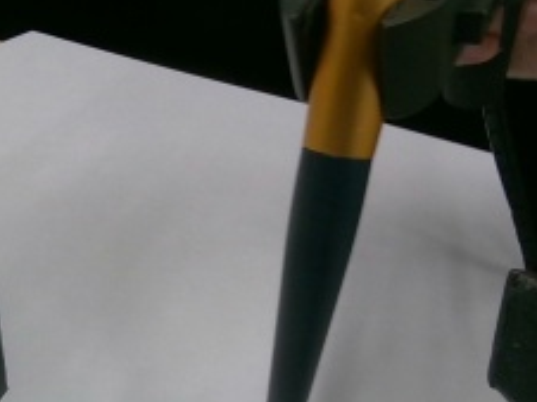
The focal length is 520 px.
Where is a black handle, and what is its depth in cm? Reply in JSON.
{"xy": [310, 317], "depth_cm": 12.9}
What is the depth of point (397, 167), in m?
0.42
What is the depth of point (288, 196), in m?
0.36
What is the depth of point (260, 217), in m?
0.34
